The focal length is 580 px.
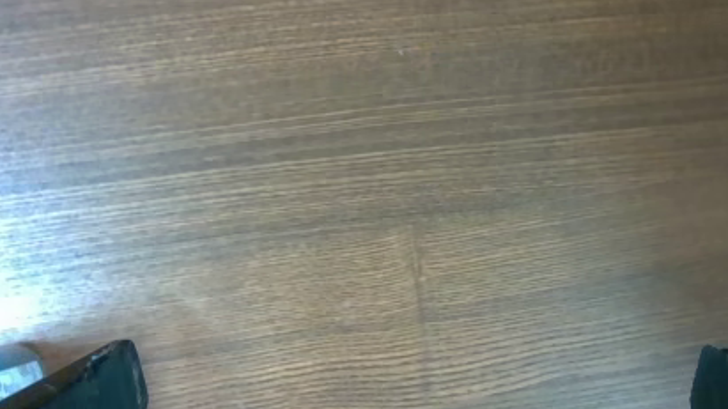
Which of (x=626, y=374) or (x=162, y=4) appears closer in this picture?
(x=626, y=374)

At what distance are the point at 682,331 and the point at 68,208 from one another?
1.172ft

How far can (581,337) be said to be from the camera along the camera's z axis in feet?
1.071

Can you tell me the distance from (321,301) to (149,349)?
3.65 inches

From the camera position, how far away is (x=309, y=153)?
1.108 feet

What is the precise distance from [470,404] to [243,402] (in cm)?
12.3

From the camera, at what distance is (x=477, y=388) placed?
0.324 meters

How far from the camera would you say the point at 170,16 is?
1.136ft

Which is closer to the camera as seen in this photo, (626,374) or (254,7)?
(626,374)

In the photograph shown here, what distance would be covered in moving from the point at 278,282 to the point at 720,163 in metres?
0.279

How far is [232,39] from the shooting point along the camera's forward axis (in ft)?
1.131

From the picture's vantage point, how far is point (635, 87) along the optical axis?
0.342 meters

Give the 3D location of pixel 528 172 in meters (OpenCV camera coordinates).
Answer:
(0.099, -0.019, 0.337)

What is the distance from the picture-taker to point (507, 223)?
0.333 metres

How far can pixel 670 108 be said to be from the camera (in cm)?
34.1

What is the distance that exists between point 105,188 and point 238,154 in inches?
2.88

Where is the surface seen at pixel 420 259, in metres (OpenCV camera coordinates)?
(0.033, 0.031, 0.331)

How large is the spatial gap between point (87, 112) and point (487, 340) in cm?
26.0

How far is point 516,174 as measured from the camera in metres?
0.336

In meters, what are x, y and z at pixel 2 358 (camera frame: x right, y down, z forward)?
(-0.174, 0.074, 0.307)
